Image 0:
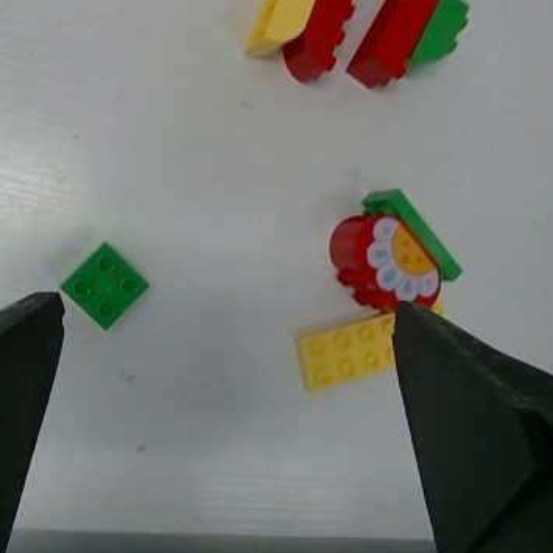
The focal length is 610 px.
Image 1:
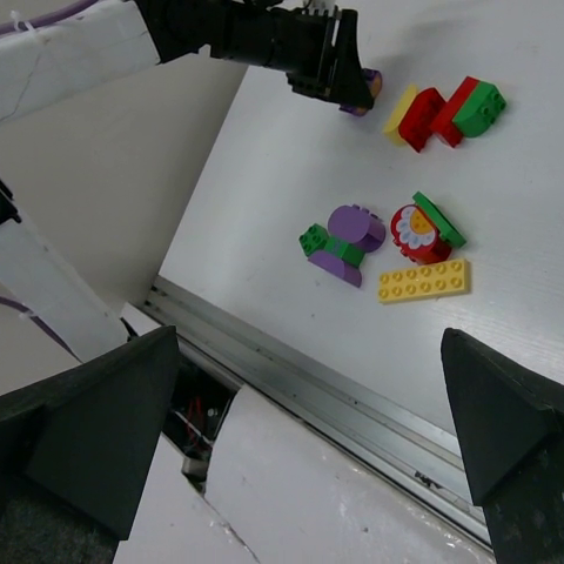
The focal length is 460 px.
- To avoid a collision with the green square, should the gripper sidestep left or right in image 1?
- Left
